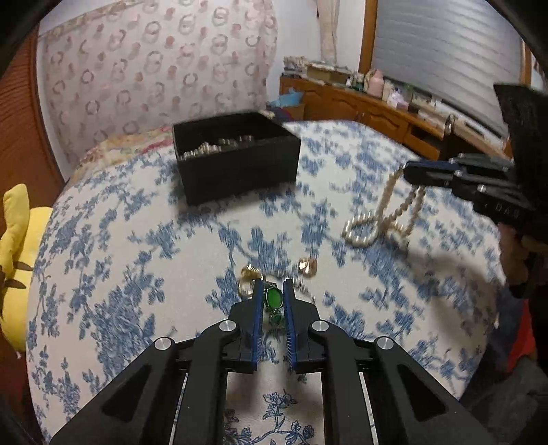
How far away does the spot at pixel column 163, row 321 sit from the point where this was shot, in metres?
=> 0.125 metres
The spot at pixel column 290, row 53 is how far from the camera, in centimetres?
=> 166.7 centimetres
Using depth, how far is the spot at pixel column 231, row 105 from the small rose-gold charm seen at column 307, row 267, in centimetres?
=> 217.1 centimetres
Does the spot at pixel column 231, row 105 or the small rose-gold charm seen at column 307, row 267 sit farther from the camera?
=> the spot at pixel column 231, row 105
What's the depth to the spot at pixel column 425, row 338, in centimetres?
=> 11.9 centimetres
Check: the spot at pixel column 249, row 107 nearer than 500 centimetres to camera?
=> yes
